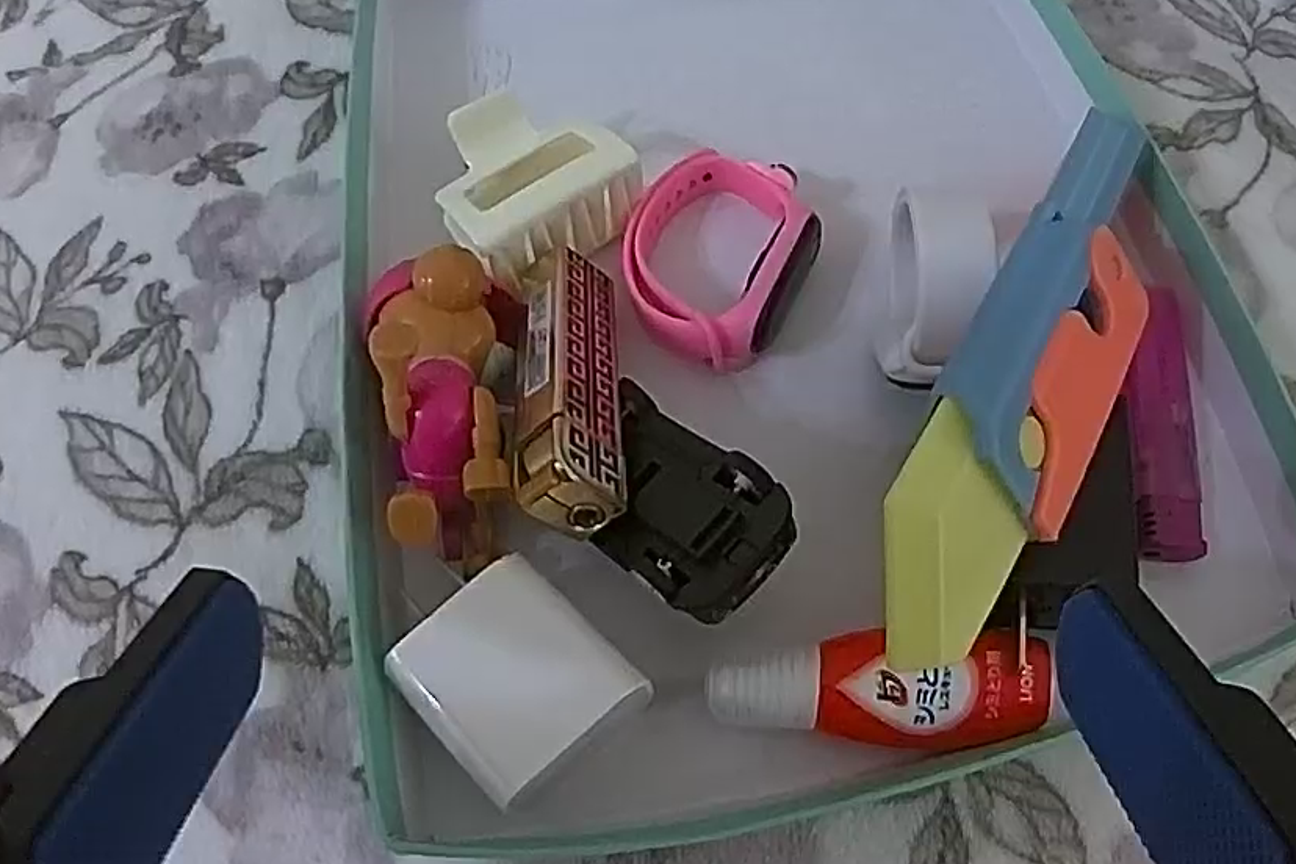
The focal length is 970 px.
Operator: If the image were flipped only top to bottom, which side of the gold lighter would the red glue tube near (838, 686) be on, right or left?
Robot: right
Operator: Does nudging the red glue tube on its right side, as the camera sees it, move it farther or closer, relative to the gold lighter?
Robot: closer
Operator: If you cropped rows off the top of the photo one at a time, which of the red glue tube or the pink watch would disappear first?
Robot: the pink watch
